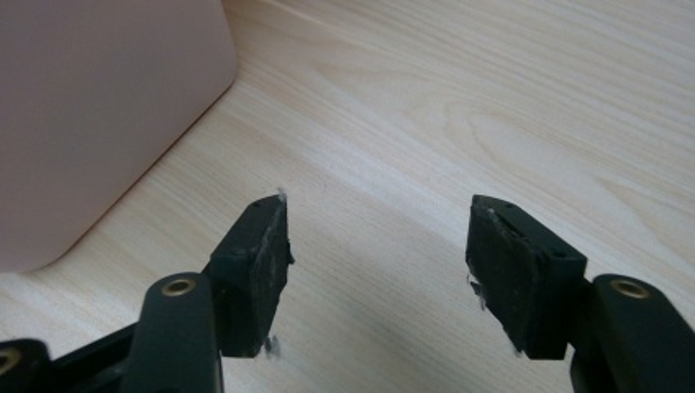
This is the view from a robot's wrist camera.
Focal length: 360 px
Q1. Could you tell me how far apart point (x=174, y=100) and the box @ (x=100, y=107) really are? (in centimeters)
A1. My estimate is 3.3 cm.

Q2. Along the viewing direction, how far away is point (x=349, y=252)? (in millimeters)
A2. Point (x=349, y=252) sits about 156 mm away.

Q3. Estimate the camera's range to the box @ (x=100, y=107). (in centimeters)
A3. Its depth is about 13.2 cm.

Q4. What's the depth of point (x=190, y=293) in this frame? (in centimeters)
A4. 6.4 cm, roughly.

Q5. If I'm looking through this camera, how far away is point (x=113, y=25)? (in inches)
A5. That's 4.7 in.

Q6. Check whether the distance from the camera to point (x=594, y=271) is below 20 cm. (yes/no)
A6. Yes

